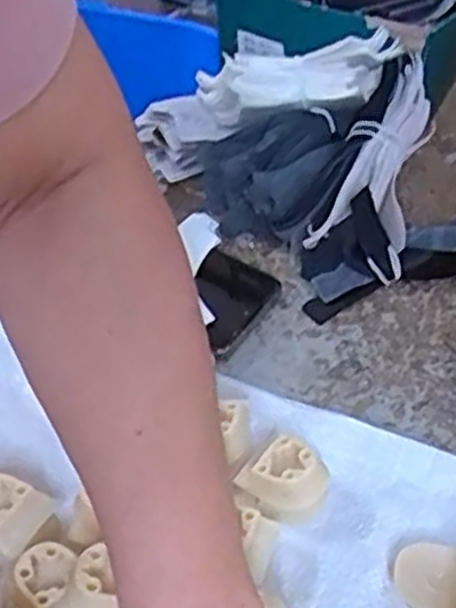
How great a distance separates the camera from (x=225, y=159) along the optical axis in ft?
1.84

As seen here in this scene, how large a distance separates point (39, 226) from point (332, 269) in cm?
29.7

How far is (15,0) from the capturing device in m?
0.26

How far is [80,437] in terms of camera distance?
0.29 m

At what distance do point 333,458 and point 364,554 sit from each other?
0.07 m

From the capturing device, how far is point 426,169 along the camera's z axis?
25.39 inches

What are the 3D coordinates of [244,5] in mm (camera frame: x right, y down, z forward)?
(15, -217, 643)

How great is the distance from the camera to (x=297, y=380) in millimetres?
500

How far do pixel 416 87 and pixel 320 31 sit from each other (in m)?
0.09

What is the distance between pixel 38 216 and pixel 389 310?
1.007 feet

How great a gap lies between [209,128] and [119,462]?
0.39m

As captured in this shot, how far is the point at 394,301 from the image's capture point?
0.54 meters

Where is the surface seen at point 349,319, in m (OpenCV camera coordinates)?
(0.082, 0.011, 0.534)

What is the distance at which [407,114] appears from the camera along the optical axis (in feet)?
1.82

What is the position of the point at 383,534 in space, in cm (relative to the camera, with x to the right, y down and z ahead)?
(8.5, 12.6, 41.5)

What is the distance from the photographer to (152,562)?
0.891ft

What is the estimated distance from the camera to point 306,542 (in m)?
0.42
